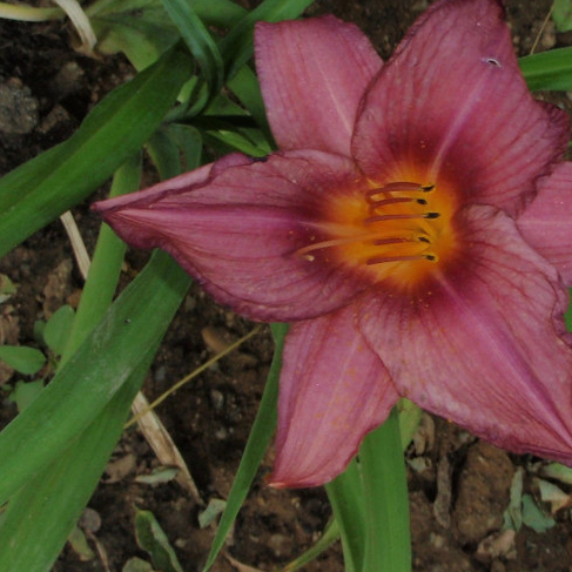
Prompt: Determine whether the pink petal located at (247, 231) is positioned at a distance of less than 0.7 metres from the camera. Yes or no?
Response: yes

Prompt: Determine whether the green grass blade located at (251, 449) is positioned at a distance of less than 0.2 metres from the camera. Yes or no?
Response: no

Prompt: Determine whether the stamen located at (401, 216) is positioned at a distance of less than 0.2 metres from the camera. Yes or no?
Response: no

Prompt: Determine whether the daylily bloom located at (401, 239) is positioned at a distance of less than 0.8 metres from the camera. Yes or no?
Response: yes

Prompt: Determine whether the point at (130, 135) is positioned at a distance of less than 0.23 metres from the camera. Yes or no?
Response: no

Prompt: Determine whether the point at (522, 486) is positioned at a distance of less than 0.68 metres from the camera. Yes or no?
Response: yes

